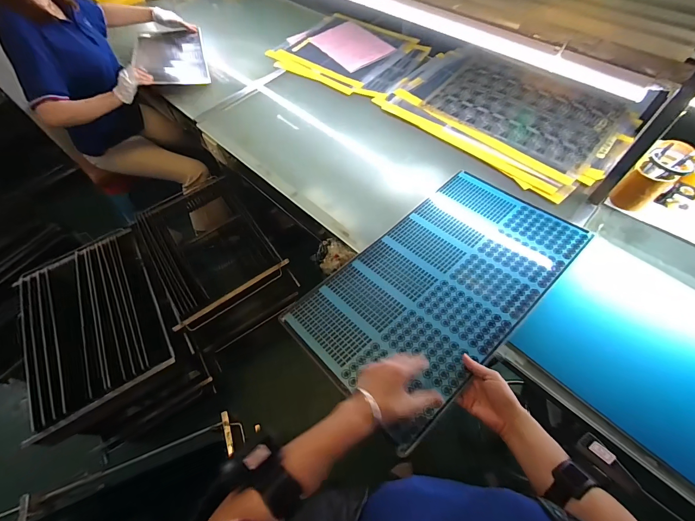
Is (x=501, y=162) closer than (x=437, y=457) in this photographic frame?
Yes

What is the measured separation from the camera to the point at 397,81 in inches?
45.01

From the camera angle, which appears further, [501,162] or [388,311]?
[501,162]

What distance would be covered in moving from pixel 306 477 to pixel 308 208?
0.629m

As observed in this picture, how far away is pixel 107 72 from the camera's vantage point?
1.235 meters

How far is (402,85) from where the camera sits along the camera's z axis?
1119mm

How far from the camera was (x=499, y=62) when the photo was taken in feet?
3.816

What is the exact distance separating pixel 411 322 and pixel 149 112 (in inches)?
59.27

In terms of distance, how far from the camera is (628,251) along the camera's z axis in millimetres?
738

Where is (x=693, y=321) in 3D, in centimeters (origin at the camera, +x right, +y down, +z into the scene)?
(78.9, 13.8, 73.4)

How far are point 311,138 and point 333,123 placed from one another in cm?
23.8

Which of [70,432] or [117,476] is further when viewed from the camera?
[117,476]

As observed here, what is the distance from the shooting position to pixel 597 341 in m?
0.971

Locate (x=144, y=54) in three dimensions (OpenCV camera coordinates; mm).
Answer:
(-874, -888, 1388)

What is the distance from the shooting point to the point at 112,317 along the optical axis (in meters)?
1.020

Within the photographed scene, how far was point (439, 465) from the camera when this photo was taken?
1326 millimetres

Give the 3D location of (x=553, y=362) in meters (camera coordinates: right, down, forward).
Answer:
(0.697, 0.345, 1.090)

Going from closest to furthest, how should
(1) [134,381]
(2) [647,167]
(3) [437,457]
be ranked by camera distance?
(2) [647,167], (1) [134,381], (3) [437,457]

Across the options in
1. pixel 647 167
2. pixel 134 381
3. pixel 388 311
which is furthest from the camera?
pixel 134 381

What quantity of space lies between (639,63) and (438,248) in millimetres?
493

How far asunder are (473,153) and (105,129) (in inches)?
59.54

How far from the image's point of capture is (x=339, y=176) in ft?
3.185

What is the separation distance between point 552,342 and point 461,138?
73.2 centimetres
